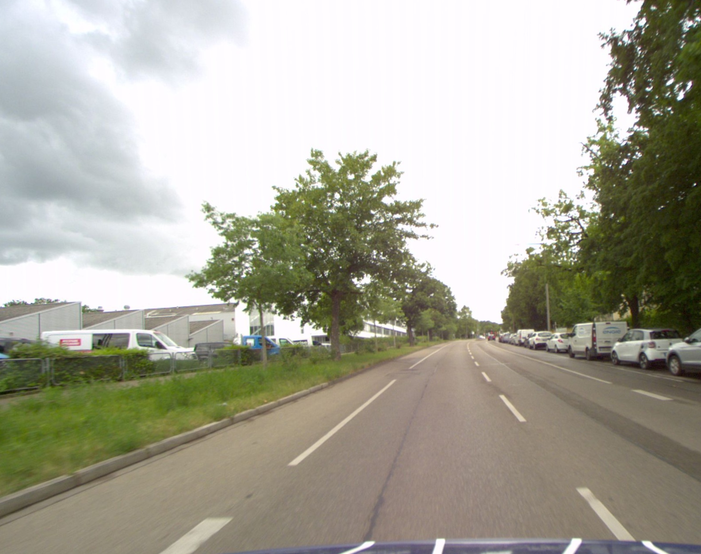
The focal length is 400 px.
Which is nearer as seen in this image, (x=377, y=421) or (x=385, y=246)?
(x=377, y=421)

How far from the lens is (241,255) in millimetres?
13716

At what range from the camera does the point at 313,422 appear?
823 centimetres

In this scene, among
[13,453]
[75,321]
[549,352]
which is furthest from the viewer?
[75,321]

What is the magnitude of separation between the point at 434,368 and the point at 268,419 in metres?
11.8

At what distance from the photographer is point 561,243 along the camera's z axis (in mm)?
27836

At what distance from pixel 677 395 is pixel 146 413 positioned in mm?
11854

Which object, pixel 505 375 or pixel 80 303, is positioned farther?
pixel 80 303

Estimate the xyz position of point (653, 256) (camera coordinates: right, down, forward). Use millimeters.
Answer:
(13125, -1069, 15411)

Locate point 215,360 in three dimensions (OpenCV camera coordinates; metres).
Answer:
(-6.17, 4.09, 20.90)

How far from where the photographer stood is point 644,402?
302 inches

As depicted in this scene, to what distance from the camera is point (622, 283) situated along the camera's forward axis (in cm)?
1907

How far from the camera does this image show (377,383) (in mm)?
14261

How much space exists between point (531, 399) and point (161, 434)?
25.9 ft

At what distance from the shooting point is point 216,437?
7.27m

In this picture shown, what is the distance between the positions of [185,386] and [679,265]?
1683cm

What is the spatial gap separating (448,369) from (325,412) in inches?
434

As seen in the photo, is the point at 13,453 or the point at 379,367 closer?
the point at 13,453

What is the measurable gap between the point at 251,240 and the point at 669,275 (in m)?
17.7

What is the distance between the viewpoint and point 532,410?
7900mm

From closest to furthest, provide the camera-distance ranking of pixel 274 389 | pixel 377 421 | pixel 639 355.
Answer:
pixel 377 421, pixel 274 389, pixel 639 355

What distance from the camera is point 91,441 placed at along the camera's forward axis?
6.33 m

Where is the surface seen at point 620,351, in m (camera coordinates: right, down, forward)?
(11.06, 2.92, 14.31)
